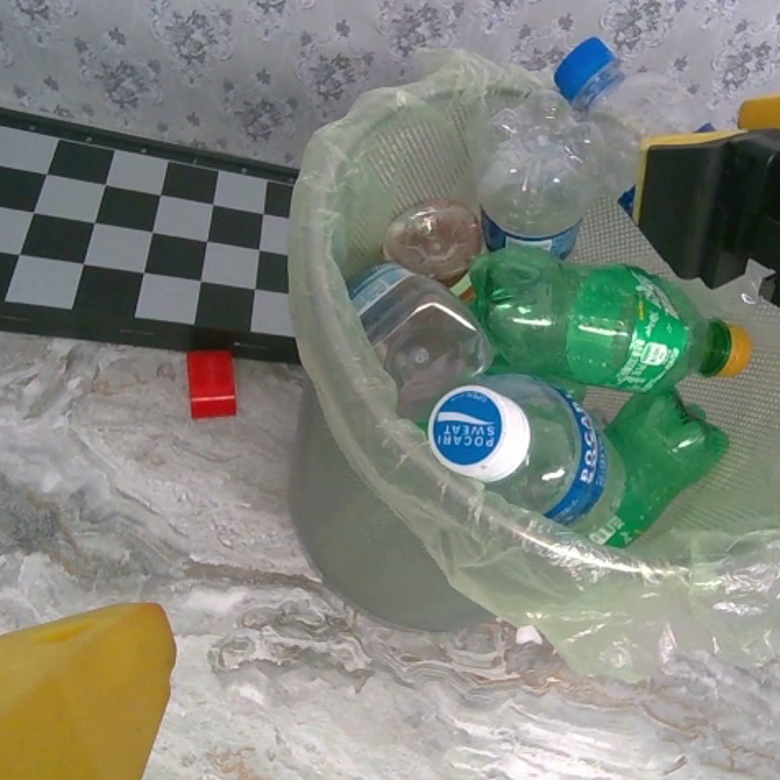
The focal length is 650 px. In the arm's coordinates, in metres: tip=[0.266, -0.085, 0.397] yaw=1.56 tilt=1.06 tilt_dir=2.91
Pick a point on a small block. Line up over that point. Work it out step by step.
Small block: at (212, 381)
Spot straight below the gripper: (266, 763)
Offset right in the image ≈ -0.085 m
Offset up in the image ≈ 0.247 m
Image right, in the arm's axes = (cos(yaw), sin(yaw)) = (cos(1.56), sin(1.56)) = (0.011, 1.000)
Image up, in the arm's axes = (-sin(yaw), cos(yaw)) = (-1.000, 0.011)
Move = offset right · image right + offset up · image up = -0.085 · (0.011, 1.000) + 0.247 · (-1.000, 0.011) = (-0.248, -0.082) m
Target = tip + move = (0.266, -0.085) + (-0.248, -0.082) = (0.018, -0.167) m
Length of the move = √((-0.248)² + (-0.082)²) = 0.261 m
Lined up before the move (within 0.02 m)? 0.261 ≥ 0.02, so no
